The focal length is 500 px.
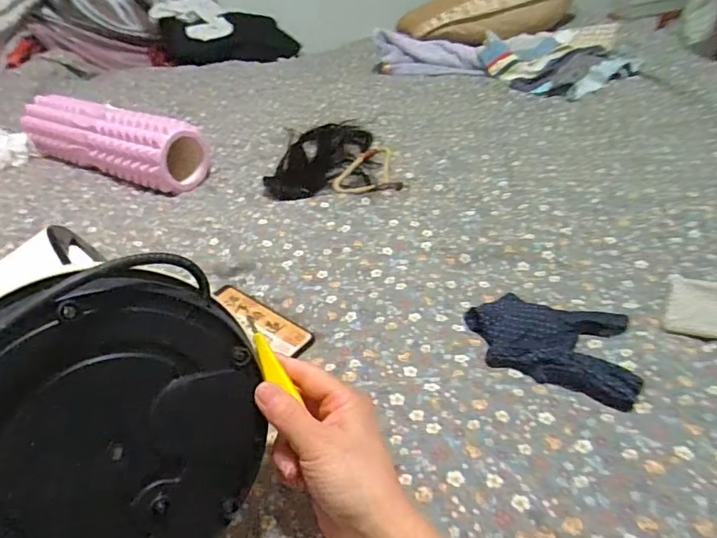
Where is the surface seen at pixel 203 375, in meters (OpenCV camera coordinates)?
(-0.097, 0.066, 0.314)

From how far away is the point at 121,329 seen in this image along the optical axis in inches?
11.25

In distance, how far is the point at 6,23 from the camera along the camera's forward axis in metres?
1.89

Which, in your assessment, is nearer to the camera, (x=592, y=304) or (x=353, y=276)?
(x=592, y=304)

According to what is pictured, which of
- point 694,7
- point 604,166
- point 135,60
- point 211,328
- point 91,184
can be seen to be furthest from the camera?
point 135,60

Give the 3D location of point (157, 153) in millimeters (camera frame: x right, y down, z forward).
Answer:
(-342, -197, 856)

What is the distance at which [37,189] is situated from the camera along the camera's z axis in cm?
92.1

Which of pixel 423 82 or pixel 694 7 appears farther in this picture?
pixel 694 7

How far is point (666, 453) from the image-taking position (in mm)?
385

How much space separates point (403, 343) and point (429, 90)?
31.09 inches

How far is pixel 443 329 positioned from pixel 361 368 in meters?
0.09

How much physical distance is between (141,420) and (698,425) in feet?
1.34

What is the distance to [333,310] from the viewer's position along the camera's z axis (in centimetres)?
56.4

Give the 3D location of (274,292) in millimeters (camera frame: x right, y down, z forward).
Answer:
(-103, 28, 611)

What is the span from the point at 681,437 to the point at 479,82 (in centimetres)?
88.9

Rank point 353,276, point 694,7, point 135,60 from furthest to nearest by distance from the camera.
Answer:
point 135,60 → point 694,7 → point 353,276

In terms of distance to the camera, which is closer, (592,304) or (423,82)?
(592,304)

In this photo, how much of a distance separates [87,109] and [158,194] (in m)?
0.26

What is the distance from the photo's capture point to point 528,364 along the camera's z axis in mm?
463

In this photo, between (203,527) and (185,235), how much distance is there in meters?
0.49

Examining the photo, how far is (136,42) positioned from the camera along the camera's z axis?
2.30 metres

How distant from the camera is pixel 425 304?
21.50 inches

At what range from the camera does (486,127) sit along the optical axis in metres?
0.91
